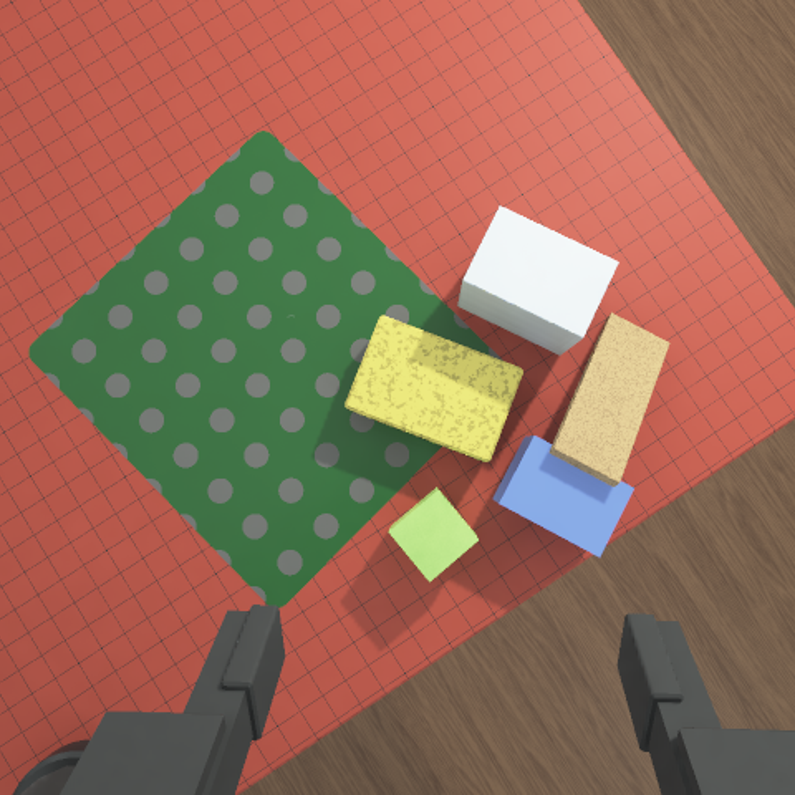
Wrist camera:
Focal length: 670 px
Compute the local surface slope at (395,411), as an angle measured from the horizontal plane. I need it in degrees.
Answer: 0 deg
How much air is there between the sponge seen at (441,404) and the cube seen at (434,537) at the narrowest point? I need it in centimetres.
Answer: 2.8 centimetres
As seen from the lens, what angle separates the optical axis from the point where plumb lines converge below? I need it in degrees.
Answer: 6 deg
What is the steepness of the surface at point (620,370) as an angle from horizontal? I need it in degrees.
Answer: 23 deg
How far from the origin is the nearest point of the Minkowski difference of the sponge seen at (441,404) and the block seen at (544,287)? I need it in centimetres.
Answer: 2.6 centimetres
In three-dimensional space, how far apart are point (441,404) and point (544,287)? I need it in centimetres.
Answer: 10.2 centimetres
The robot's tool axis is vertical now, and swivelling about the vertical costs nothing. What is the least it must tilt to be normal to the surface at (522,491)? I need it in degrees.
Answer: 0 deg
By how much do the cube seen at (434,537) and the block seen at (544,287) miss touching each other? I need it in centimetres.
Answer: 12.3 centimetres
